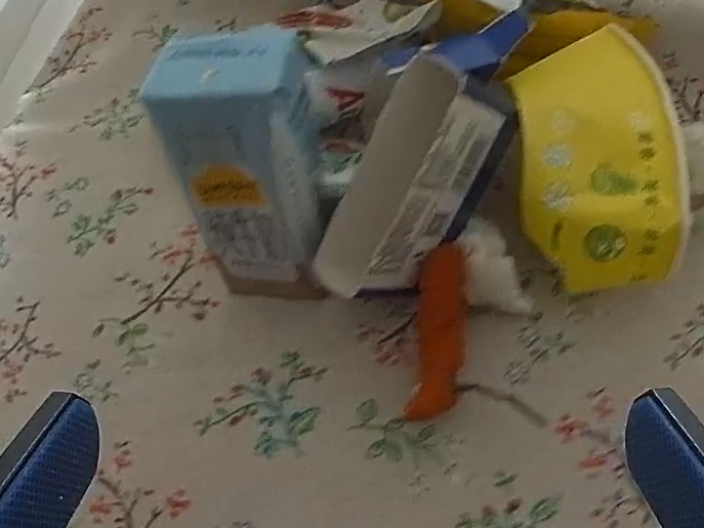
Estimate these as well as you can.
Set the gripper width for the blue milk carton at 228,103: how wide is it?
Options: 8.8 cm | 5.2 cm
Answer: 5.2 cm
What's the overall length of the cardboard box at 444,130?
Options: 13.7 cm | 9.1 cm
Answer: 9.1 cm
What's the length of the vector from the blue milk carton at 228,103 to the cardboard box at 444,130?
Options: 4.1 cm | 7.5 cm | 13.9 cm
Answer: 7.5 cm
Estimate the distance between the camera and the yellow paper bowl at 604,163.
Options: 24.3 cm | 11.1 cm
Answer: 24.3 cm
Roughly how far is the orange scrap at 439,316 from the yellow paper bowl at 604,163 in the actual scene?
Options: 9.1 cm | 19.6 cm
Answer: 9.1 cm
